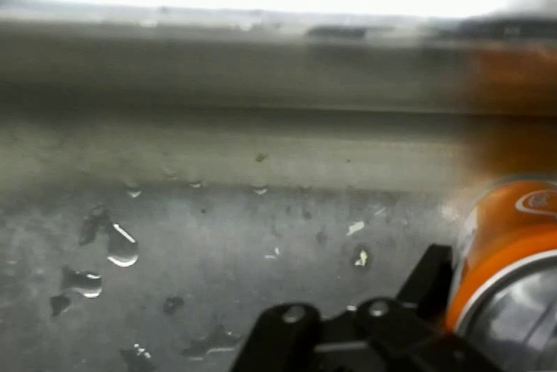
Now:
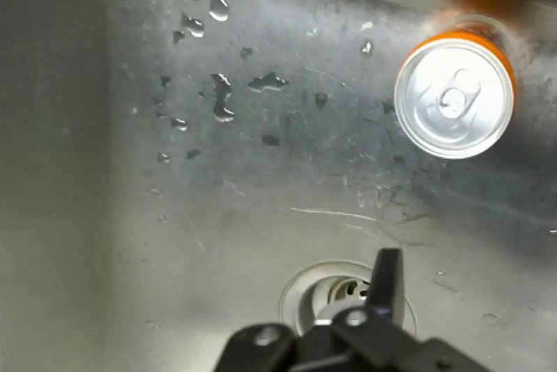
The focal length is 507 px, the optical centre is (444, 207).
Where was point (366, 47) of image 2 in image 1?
[360, 259]
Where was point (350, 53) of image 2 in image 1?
[337, 272]
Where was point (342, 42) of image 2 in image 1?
[322, 260]
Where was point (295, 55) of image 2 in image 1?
[252, 292]
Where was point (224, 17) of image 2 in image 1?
[132, 259]
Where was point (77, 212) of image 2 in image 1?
out of view
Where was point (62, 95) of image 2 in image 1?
out of view
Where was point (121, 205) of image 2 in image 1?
out of view
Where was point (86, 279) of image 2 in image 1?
out of view
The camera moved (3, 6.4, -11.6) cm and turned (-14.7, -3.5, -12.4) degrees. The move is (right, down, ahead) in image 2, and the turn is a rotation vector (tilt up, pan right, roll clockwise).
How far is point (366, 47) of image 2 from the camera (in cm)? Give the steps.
Same point in image 1: (360, 259)
Lens distortion: small
With the camera's turn undone = (360, 259) rotated by (14.7, 3.5, 12.4) degrees = (396, 113)
Shift in y = 113 − 47 = 66 px
Pixels from centre = 113 − 207 = -94 px
Depth = (focal length × move down − pixels from centre × move ahead) / shift = (507 × 6.4 − (-94) × (-11.6)) / 66 = (3244.8 − 1090.4) / 66 = 2154.4 / 66 = 32.6 cm
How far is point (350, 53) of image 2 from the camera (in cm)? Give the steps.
Same point in image 1: (337, 272)
Lens distortion: small
With the camera's turn undone = (337, 272) rotated by (14.7, 3.5, 12.4) degrees = (371, 121)
Shift in y = 121 − 53 = 68 px
Pixels from centre = 121 − 207 = -86 px
Depth = (focal length × move down − pixels from centre × move ahead) / shift = (507 × 6.4 − (-86) × (-11.6)) / 68 = (3244.8 − 997.6) / 68 = 2247.2 / 68 = 33.0 cm
